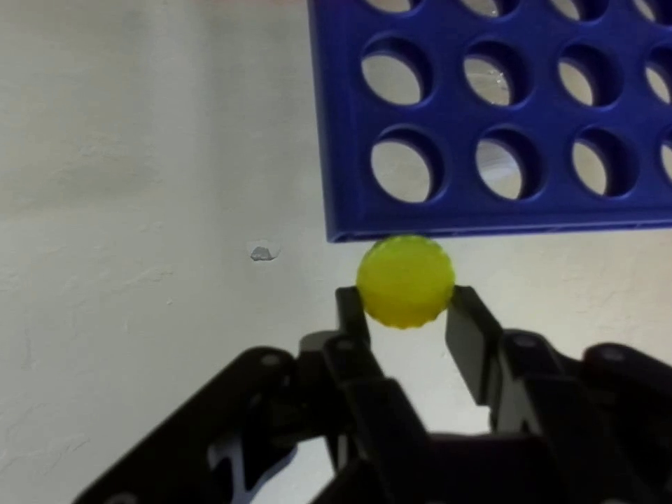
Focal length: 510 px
Q: What's the range from the camera to the yellow chip located at (405,281)?
A: 16.4 cm
Q: camera to the surface at (436,276) distance pls
A: 16.4 cm
Q: Estimate, in the real 3D scene, the distance from the yellow chip located at (405,281) to the surface at (211,282).
A: 16.1 cm
Q: How much distance separates the camera from the surface at (211,282)?
A: 29.4 cm
Q: Depth reading at the surface at (320,353)?
A: 12.7 cm
Q: Distance of the surface at (3,104) from the lens?
A: 27.5 cm
